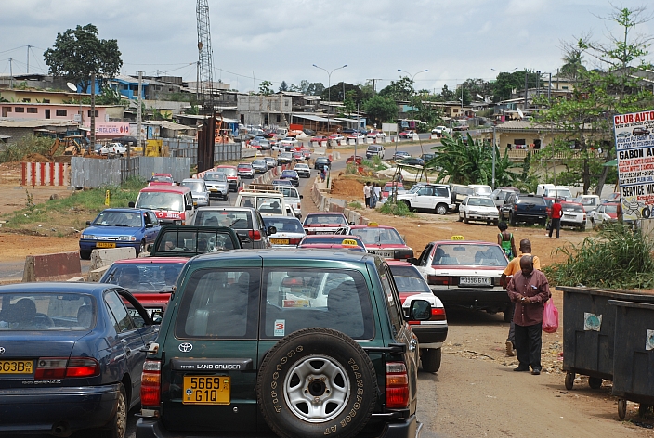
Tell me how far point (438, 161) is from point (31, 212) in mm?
35240

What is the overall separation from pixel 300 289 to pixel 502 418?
172 inches

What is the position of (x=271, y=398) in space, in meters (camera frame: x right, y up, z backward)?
(-0.32, -1.04, -4.94)

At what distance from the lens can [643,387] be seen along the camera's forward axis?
27.4 ft

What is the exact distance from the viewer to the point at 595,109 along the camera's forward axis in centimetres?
4913

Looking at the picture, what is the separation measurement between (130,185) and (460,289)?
43208 millimetres

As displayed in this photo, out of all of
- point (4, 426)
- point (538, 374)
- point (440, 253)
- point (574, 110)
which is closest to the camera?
point (4, 426)

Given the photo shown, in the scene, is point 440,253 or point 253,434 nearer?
point 253,434

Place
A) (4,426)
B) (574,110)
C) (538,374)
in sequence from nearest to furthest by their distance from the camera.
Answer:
(4,426) → (538,374) → (574,110)

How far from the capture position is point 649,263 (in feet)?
59.5

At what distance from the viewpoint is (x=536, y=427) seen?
856 centimetres

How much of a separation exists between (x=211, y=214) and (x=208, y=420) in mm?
16268

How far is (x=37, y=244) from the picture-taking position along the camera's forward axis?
2911cm

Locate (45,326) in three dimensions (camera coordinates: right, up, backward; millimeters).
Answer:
(-2485, -949, -7538)

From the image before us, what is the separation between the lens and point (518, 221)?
4364cm

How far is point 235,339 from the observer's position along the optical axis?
5.26m

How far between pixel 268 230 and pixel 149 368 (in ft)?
56.2

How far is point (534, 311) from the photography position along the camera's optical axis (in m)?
11.5

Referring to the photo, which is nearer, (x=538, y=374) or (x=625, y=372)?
(x=625, y=372)

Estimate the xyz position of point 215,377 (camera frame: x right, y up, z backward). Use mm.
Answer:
(-678, -960, -5166)

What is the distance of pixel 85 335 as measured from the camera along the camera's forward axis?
23.7ft

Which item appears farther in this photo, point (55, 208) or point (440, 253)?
point (55, 208)

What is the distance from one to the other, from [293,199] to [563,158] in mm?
22037
